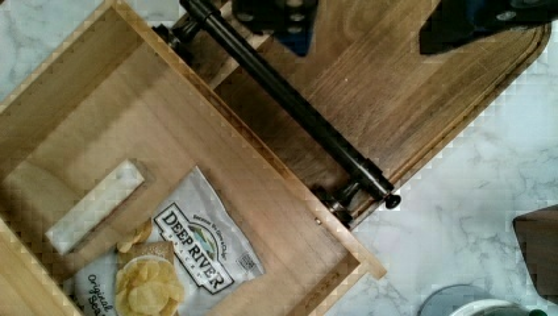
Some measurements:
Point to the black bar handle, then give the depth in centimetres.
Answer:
x=290, y=105, 38.5 cm
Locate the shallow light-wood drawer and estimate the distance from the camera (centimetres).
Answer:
x=165, y=171, 44.6 cm
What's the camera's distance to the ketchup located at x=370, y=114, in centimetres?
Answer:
I can't find the ketchup in this picture.
